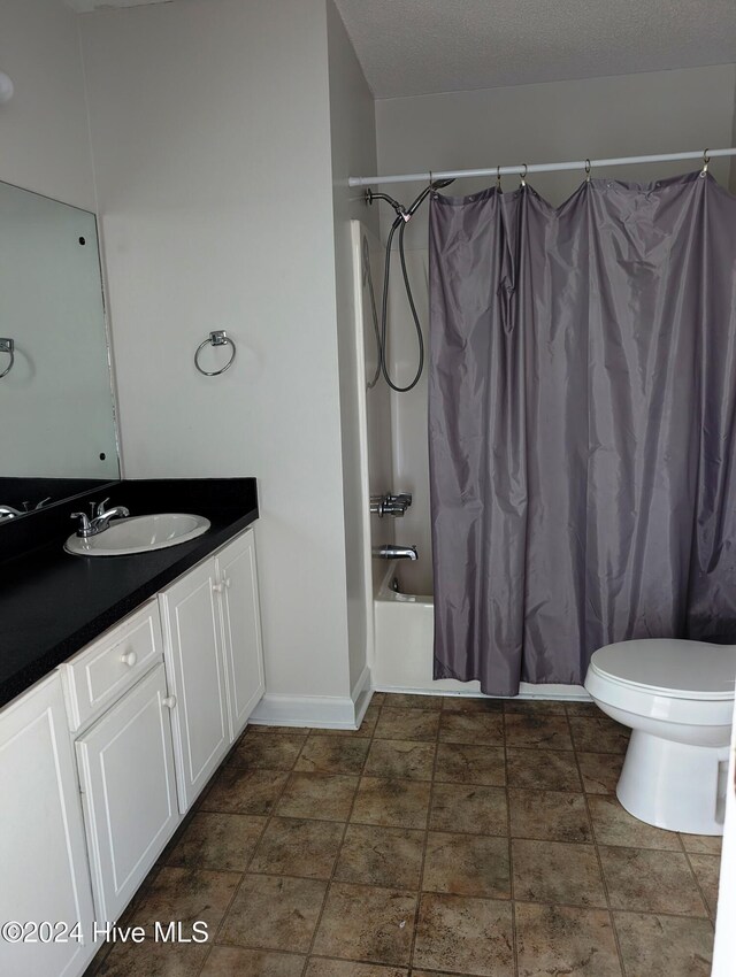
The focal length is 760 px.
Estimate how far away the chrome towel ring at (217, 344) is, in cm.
247.1
